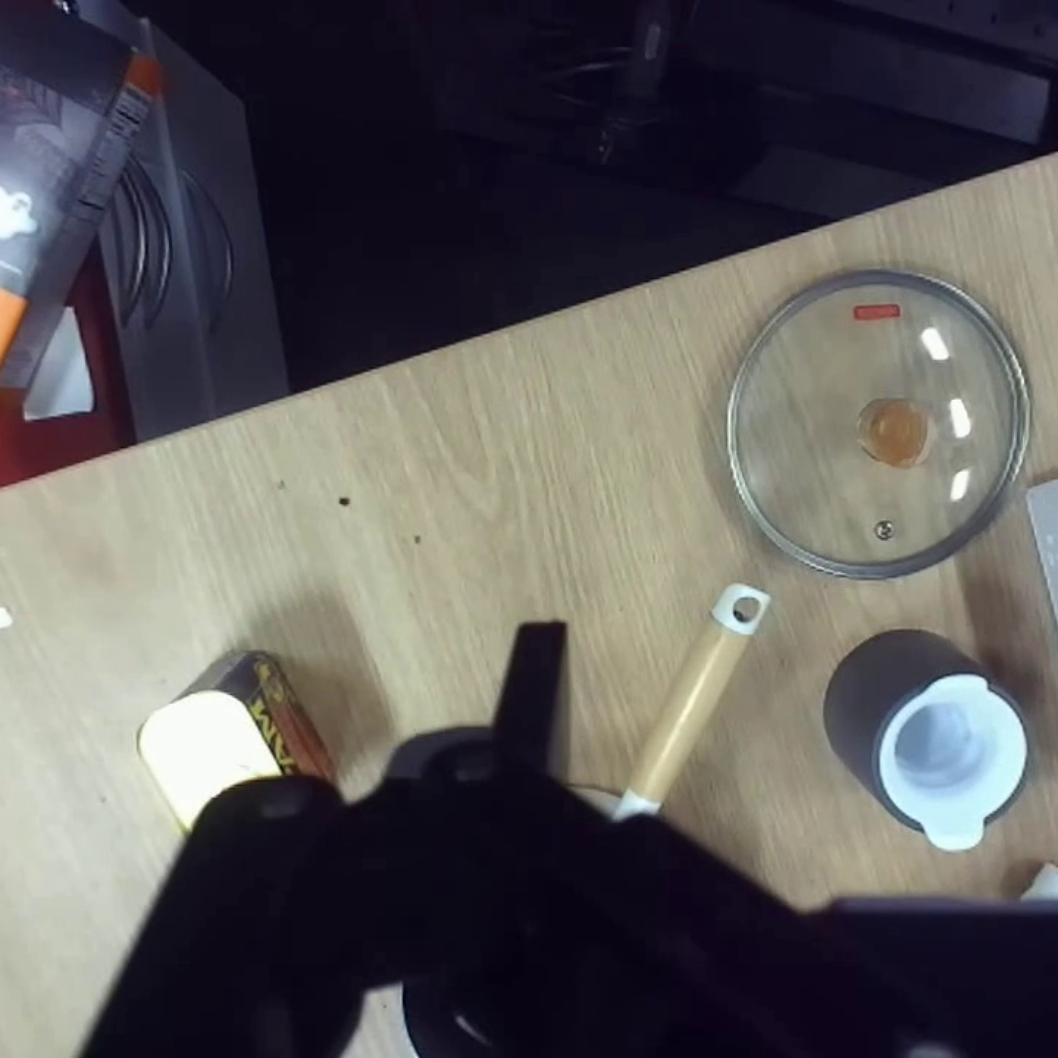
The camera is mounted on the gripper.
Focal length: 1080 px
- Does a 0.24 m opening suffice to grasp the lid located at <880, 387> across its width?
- Yes.
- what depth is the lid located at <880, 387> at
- 0.613 m.
